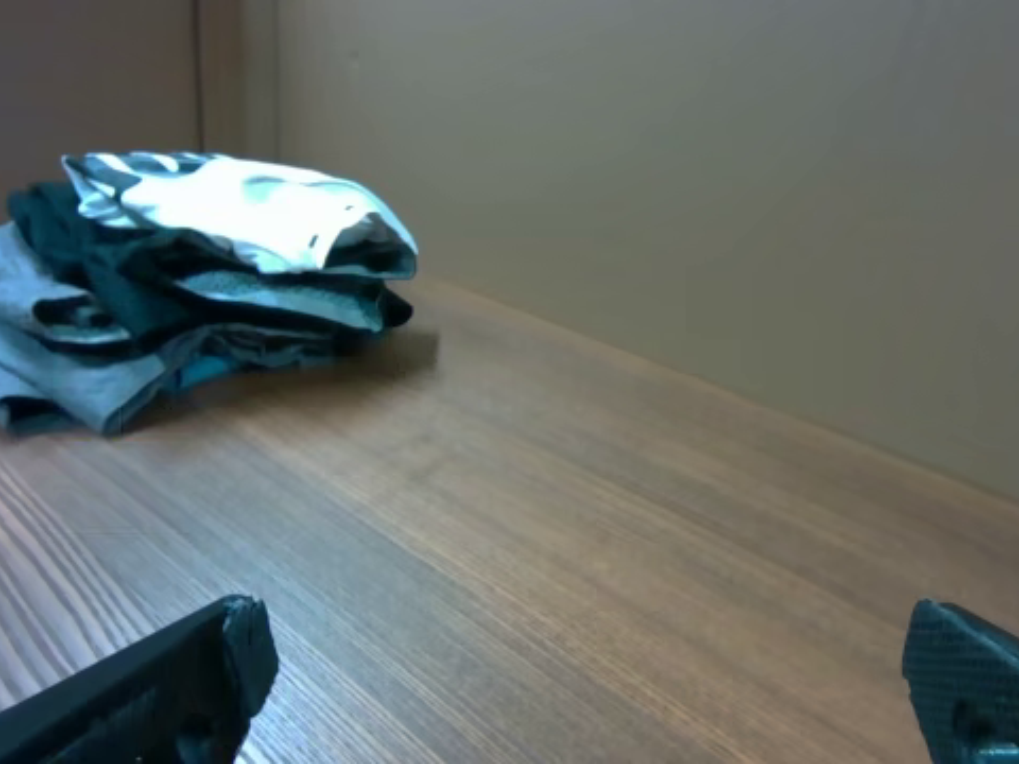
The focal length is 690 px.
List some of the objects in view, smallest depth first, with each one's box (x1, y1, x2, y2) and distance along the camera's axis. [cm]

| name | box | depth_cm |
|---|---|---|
| black folded cloth | [8, 183, 416, 352] | 47.3 |
| white patterned cloth | [62, 151, 416, 274] | 52.7 |

